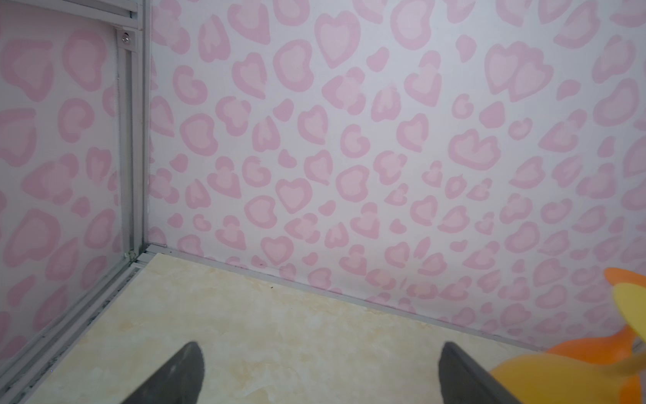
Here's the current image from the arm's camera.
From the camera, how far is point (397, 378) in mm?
460 millimeters
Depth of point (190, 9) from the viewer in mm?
400 millimeters
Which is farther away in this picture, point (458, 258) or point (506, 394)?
Point (458, 258)
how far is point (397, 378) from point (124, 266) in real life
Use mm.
568 millimeters
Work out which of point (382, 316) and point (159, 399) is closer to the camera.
Point (159, 399)
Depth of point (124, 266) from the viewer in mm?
512 millimeters
